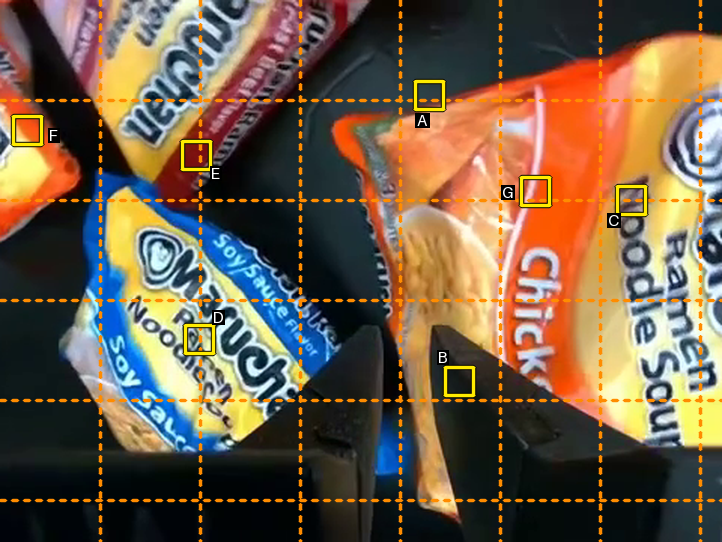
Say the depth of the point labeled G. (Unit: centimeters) 13.0
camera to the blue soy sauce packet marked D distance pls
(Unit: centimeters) 16.5
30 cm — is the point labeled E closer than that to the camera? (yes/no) yes
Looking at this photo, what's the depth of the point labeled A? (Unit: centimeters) 16.9
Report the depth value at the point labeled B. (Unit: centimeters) 8.3
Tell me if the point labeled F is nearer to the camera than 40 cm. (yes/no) yes
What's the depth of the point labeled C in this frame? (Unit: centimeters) 12.2
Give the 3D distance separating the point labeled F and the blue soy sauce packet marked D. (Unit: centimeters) 11.2
